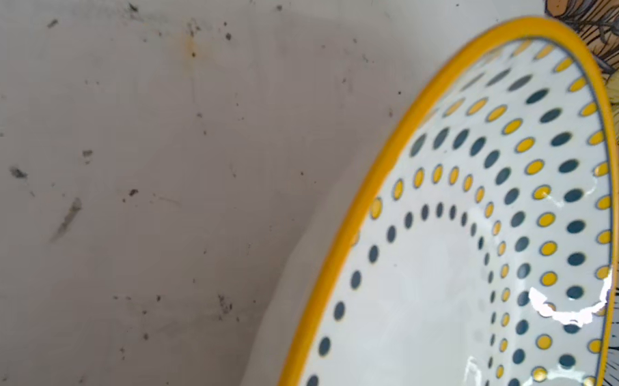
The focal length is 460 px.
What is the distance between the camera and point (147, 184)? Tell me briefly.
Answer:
The z-distance from the camera to point (147, 184) is 11.7 cm.
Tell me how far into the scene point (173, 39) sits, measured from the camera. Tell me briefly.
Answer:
Along the camera's viewing axis, point (173, 39) is 12.9 cm out.
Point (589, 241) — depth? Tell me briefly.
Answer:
Seen from the camera, point (589, 241) lies at a depth of 19.7 cm.
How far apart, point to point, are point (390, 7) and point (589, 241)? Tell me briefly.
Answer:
Taking depth into account, point (390, 7) and point (589, 241) are 12.0 cm apart.
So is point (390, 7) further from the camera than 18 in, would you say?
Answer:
No
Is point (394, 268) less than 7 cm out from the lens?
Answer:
No
